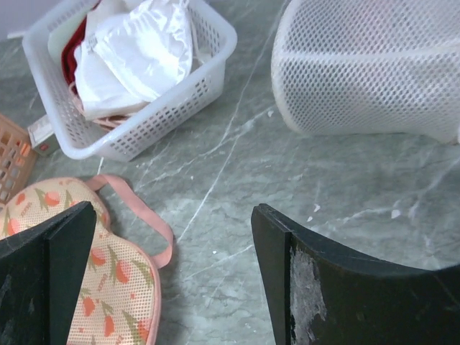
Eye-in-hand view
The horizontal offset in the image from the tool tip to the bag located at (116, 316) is 69 mm left.
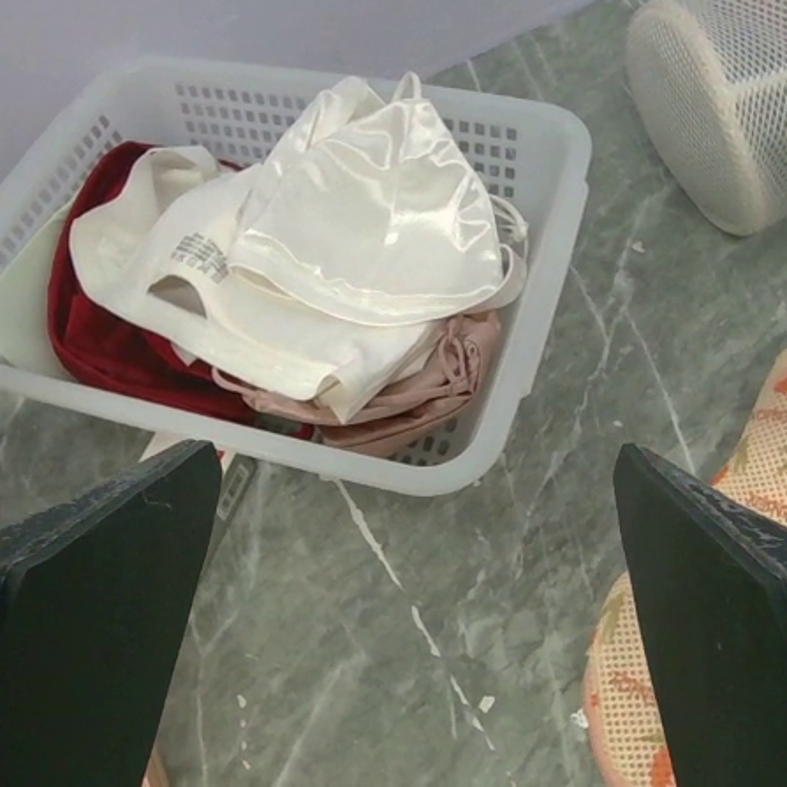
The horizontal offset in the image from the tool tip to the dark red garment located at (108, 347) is 205 mm left.
